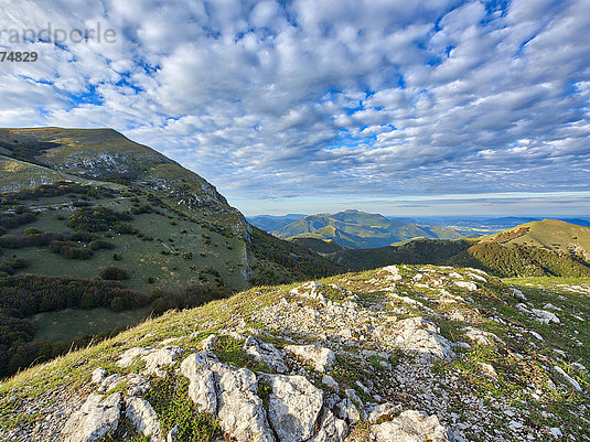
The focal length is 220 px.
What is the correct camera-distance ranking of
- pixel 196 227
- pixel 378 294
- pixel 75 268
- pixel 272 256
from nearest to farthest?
pixel 378 294
pixel 75 268
pixel 196 227
pixel 272 256

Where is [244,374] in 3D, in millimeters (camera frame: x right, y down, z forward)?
(-1333, 3948, 5485)

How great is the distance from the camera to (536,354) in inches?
326

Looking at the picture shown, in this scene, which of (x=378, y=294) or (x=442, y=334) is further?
(x=378, y=294)

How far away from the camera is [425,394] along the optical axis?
624 centimetres

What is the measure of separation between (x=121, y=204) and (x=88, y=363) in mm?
44532

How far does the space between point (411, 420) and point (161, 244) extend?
124 ft

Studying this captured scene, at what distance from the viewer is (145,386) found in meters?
5.13

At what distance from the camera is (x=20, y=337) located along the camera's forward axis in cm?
1264

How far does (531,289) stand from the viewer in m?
19.0

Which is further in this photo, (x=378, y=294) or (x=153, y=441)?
(x=378, y=294)

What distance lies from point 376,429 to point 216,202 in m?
75.3

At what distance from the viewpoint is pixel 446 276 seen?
648 inches

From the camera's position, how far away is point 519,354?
8089mm

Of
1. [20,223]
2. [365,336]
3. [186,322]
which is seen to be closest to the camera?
[365,336]

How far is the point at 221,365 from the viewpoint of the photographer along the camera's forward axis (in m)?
5.68

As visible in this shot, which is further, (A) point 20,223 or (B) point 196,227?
(B) point 196,227

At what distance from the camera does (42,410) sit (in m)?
4.82

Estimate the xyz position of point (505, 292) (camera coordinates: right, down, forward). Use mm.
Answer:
(13572, 4696, 14648)

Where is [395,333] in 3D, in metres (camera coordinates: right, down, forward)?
(4.13, 4.72, 9.21)

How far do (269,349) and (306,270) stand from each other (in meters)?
45.5

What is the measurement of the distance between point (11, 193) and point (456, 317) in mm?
59500

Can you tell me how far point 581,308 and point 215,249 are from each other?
41025 millimetres
